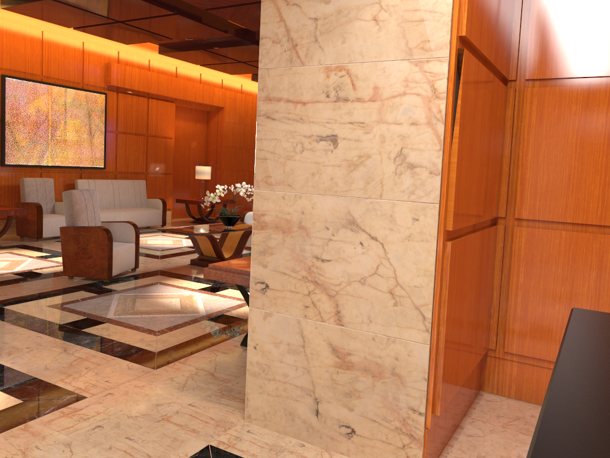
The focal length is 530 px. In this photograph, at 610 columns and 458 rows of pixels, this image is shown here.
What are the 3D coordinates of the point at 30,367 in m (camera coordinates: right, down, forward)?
(-1.72, 1.00, 3.31)

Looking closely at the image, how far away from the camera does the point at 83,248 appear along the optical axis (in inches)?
222

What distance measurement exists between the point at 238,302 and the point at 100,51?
697 centimetres

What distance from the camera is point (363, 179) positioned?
2.35 metres

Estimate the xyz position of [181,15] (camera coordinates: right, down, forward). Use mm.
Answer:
(-1657, -2572, 7078)

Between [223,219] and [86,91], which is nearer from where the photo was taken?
[223,219]

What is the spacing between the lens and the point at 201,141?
1315cm

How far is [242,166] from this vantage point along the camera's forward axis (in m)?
13.8

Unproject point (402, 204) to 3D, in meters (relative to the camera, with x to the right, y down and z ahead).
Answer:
(0.42, -0.02, 2.26)

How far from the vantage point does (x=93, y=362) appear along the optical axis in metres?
3.44

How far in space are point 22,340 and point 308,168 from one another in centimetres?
266

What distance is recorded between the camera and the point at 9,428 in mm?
2555

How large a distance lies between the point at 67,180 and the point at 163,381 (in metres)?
7.40

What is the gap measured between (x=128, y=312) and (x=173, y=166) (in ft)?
25.0

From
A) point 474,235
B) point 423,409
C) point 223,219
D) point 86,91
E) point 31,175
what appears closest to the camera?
point 423,409

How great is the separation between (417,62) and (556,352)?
6.24ft

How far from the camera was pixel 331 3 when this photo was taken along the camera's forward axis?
7.85ft

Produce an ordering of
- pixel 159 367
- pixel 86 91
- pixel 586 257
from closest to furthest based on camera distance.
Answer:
pixel 586 257 → pixel 159 367 → pixel 86 91

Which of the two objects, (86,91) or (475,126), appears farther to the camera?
(86,91)

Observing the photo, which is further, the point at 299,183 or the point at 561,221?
the point at 561,221

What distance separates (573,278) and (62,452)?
8.99 ft

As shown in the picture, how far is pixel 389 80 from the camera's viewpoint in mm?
2268

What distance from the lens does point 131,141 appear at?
1076cm
